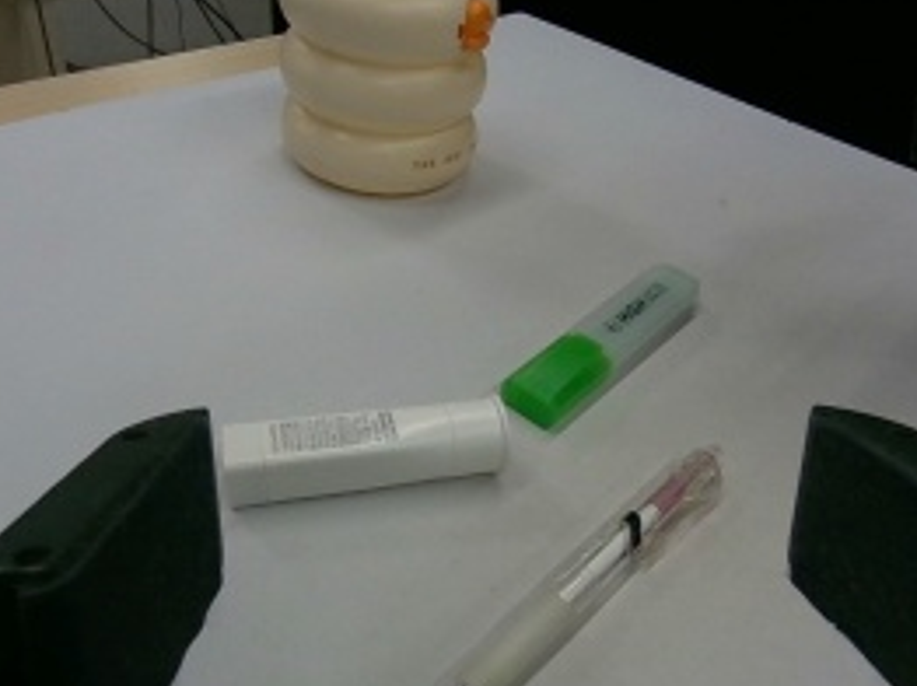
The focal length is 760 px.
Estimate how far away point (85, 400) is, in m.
0.258
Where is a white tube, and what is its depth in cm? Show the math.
Pixel: (362, 449)
Opposite edges: (361, 410), (369, 486)
Apparent span = √((369 − 361)² + (486 − 410)²) = 76 px
Physical span ≈ 2.4 cm
Distance from the camera = focal length × physical span ÷ apparent span = 760 × 2.4 ÷ 76 = 24.0 cm
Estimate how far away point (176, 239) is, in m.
0.336
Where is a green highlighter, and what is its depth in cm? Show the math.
Pixel: (600, 344)
Opposite edges: (581, 318), (624, 373)
Apparent span = √((624 − 581)² + (373 − 318)²) = 70 px
Physical span ≈ 2.8 cm
Distance from the camera = focal length × physical span ÷ apparent span = 760 × 2.8 ÷ 70 = 30.4 cm
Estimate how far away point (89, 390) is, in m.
0.262
